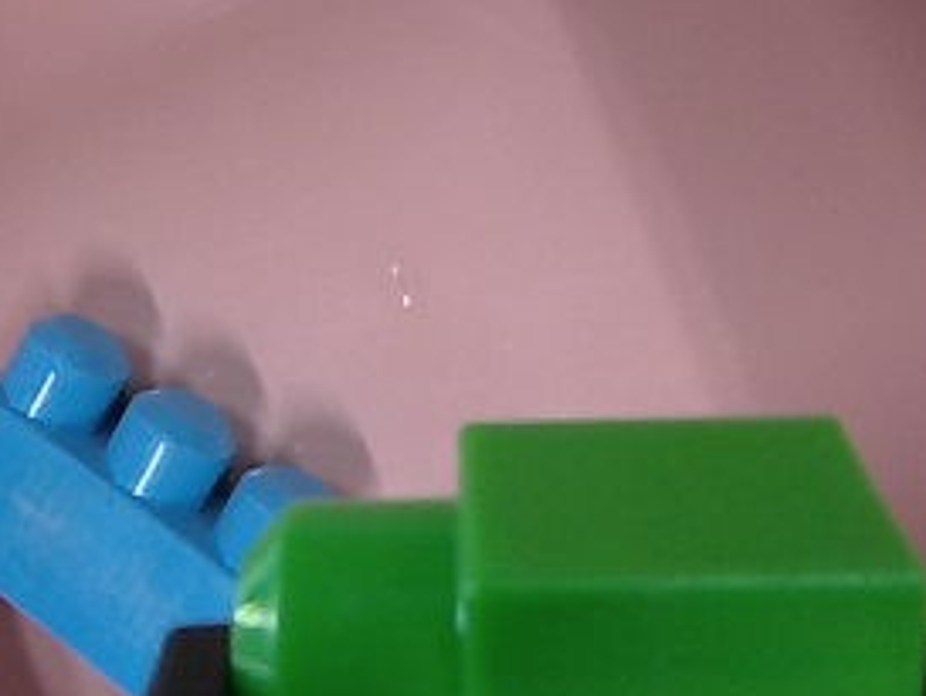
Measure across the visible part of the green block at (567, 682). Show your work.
Actual size ~ 5.8 cm
Edge pixels: (239, 682), (920, 682)
Apparent size = 920 - 239 = 681 px
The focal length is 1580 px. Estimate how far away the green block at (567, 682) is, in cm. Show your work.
Distance from the camera = focal length * actual size / apparent size = 1580 * 5.8 / 681 = 13.5 cm
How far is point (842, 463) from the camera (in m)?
0.148
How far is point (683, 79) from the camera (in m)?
0.356
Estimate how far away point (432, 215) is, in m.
0.371
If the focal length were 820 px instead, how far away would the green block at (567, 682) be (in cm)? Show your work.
Distance from the camera = focal length * actual size / apparent size = 820 * 5.8 / 681 = 7.0 cm
